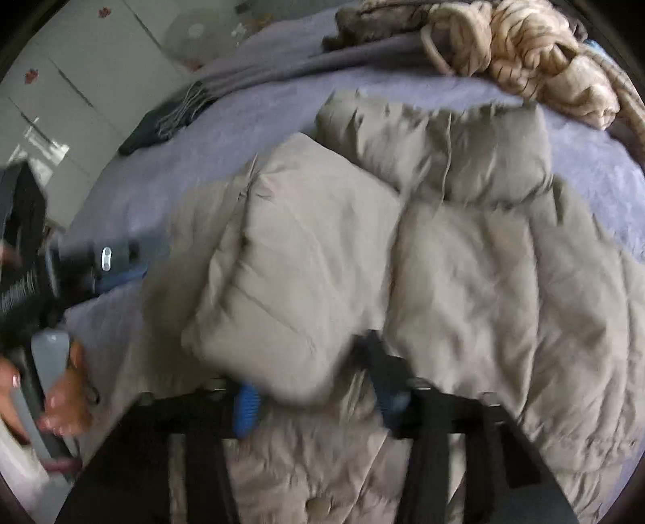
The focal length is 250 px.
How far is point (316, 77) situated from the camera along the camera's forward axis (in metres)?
0.38

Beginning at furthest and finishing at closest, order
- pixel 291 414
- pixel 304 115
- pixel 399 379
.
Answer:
pixel 304 115, pixel 291 414, pixel 399 379

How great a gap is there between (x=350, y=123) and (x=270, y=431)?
0.23 m

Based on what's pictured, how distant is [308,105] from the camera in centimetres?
32.2

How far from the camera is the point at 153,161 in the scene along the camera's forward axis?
1.420 feet

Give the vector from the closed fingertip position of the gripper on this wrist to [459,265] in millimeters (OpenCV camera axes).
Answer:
(96, -42, 22)

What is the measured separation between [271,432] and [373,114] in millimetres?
248

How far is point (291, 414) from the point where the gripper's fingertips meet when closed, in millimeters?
53

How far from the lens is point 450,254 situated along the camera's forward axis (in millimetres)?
156

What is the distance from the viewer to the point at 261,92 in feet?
1.36

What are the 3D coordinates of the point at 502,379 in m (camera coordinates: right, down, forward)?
(0.109, 0.062, 0.108)

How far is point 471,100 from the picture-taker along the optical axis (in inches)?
9.60

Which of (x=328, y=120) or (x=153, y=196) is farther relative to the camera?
(x=153, y=196)

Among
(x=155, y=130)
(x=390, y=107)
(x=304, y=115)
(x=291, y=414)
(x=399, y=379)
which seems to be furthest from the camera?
(x=155, y=130)

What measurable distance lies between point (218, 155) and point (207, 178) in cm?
5.2

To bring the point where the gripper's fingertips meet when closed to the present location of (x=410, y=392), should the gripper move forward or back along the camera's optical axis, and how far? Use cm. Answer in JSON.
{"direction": "back", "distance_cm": 5.6}

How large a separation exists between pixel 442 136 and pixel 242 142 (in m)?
0.28

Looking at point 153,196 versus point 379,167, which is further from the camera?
point 153,196

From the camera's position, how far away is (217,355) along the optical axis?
9.5cm

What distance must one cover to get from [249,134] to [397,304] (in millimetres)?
333

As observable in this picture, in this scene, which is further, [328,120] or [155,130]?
[155,130]

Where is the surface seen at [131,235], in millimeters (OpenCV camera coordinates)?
(-311, -65, 326)

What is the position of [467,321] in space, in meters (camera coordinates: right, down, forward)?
(0.094, 0.030, 0.134)

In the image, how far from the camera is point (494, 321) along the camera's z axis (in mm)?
126

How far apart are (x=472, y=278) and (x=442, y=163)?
0.09m

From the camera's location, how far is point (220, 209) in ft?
0.77

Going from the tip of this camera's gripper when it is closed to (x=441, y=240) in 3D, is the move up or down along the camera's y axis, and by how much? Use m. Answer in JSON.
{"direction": "up", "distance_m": 0.060}
